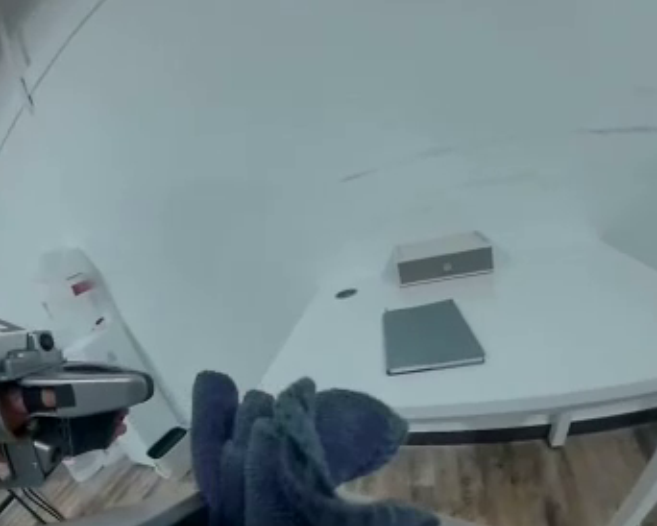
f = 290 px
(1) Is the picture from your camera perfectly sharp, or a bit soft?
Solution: A bit soft
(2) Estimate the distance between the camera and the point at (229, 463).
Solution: 0.075 meters
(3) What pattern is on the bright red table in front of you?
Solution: The table is white and plain, not red.
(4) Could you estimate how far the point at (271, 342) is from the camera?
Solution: 1.035 meters
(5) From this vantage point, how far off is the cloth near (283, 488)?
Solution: 0.065 meters
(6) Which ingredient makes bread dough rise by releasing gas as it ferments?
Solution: Yeast
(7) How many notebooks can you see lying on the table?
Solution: One
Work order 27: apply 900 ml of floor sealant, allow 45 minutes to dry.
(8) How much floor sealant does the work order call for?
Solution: The work order calls for 900 ml of floor sealant.
